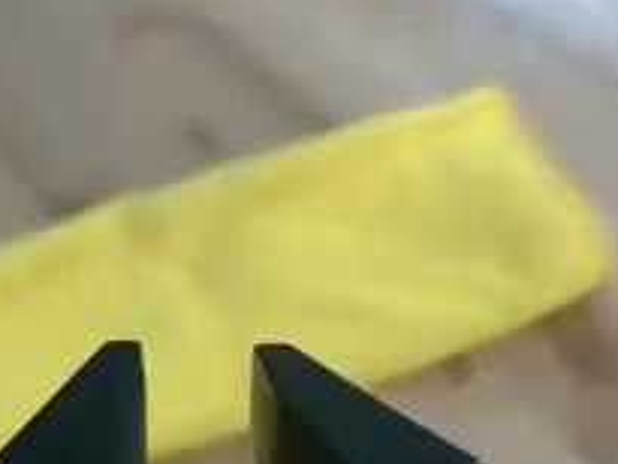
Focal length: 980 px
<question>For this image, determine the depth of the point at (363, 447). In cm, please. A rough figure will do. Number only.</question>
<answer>8</answer>
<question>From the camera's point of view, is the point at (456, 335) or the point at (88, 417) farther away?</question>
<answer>point at (456, 335)</answer>
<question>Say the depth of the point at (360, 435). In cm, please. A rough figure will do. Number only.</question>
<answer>8</answer>
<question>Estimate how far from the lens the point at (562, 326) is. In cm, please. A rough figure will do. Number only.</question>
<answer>37</answer>
